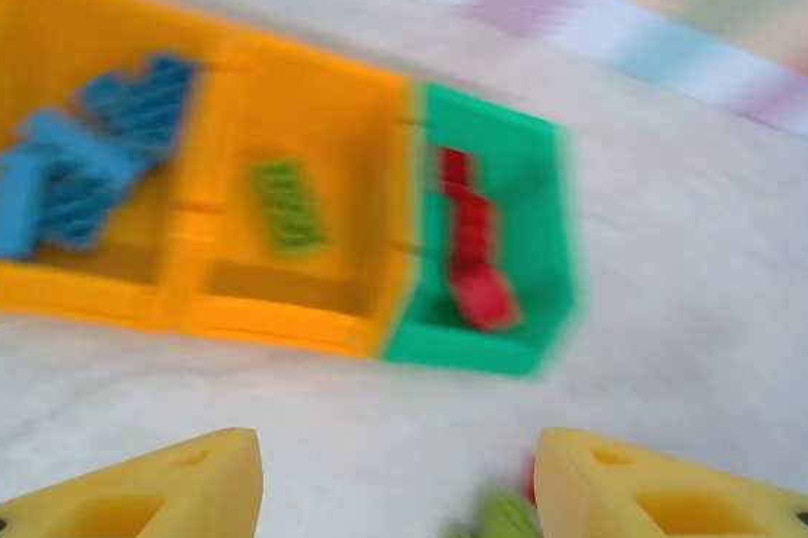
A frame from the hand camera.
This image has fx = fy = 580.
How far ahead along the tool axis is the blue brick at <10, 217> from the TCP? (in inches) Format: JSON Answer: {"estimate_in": 8.1}
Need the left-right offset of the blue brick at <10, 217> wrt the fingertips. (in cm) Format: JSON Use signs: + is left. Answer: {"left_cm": 20.1}
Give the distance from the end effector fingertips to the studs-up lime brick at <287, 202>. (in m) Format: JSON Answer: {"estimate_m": 0.302}
